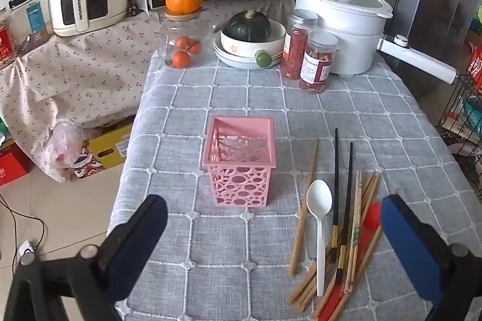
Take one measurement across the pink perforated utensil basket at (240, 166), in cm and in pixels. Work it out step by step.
Actual span ≈ 11.4 cm
Opposite edges: (237, 205), (241, 117)
Span in the image = √((241 - 237)² + (205 - 117)²) = 88 px
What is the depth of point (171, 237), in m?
0.276
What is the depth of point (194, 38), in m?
0.539
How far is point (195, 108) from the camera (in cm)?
45.1
